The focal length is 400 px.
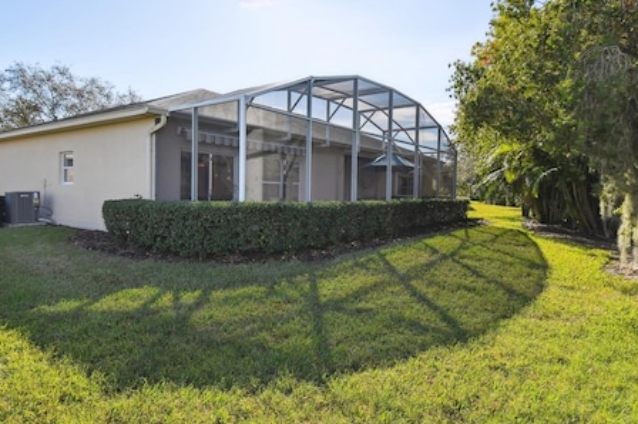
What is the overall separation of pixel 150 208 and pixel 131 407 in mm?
5098

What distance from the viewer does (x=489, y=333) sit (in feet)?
13.2

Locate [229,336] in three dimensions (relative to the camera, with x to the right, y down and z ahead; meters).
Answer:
(-0.83, 1.16, 3.87)

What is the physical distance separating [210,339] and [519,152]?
11.1m

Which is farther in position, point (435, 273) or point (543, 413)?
point (435, 273)

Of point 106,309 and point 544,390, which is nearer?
point 544,390

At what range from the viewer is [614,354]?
3.64 meters

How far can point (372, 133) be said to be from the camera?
11934mm

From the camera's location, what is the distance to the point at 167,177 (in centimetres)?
954

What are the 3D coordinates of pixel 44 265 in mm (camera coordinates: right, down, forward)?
(-4340, 829, 6489)

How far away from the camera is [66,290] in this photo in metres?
5.16

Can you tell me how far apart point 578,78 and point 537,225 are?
328 inches

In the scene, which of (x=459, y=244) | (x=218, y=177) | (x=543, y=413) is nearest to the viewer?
(x=543, y=413)

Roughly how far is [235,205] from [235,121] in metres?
2.67

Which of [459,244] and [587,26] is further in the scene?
[459,244]

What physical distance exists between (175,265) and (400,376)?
438cm

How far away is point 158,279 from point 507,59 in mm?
7240

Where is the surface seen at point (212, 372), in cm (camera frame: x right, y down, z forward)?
(-82, 124, 322)

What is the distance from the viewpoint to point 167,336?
3841mm

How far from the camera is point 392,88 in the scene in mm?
10493

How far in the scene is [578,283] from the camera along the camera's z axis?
5875 millimetres

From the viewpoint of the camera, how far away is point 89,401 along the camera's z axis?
2.79m

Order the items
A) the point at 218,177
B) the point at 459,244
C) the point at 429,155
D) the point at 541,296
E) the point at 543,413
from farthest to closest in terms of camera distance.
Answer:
1. the point at 429,155
2. the point at 218,177
3. the point at 459,244
4. the point at 541,296
5. the point at 543,413
